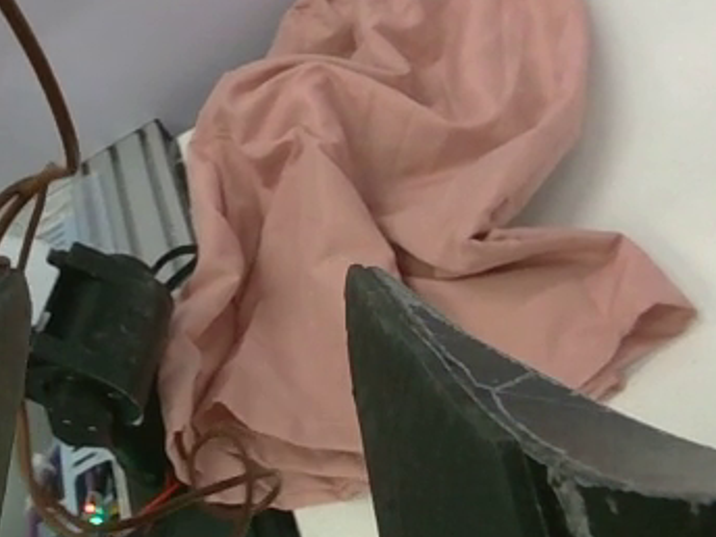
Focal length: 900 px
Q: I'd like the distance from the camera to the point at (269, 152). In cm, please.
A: About 58.7 cm from the camera.
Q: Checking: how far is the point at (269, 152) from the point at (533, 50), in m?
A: Just about 0.184 m.
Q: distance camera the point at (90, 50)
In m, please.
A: Roughly 0.695 m.
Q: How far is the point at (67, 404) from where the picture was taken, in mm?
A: Around 430 mm.
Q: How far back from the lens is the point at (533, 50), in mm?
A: It's 603 mm away.
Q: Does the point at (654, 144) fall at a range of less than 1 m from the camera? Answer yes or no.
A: yes
